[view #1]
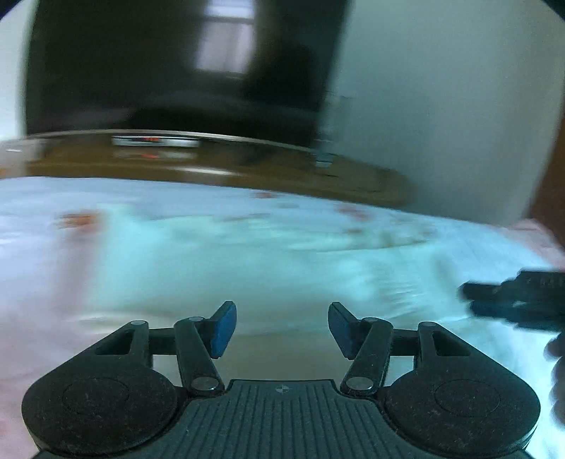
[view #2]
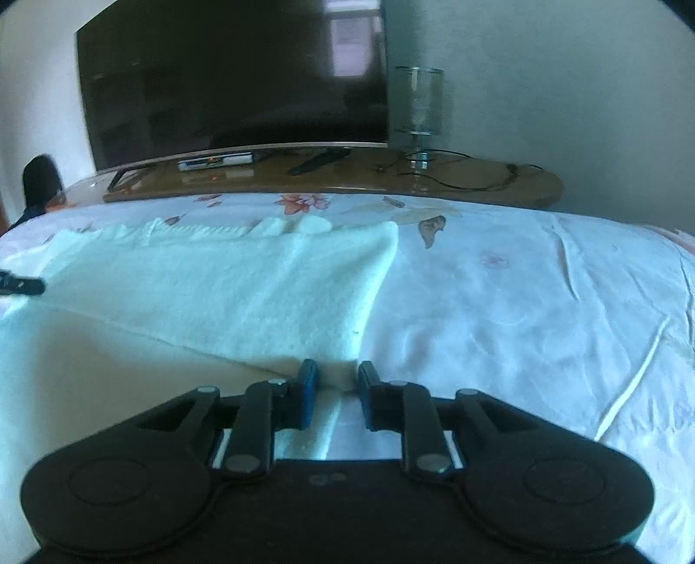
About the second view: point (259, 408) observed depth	7.9 centimetres
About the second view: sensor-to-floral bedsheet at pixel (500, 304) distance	19.9 centimetres
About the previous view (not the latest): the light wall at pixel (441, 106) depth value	94.8 centimetres
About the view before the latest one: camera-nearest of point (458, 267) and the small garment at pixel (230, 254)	the small garment at pixel (230, 254)
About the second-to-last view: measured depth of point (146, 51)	54.7 centimetres
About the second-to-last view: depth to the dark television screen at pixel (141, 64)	57.0 centimetres
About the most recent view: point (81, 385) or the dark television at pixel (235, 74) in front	point (81, 385)
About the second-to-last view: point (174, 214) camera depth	30.2 centimetres
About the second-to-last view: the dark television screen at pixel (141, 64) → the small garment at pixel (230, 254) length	73.7 centimetres
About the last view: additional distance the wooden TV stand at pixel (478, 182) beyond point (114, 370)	52.0 centimetres
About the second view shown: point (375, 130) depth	71.6 centimetres
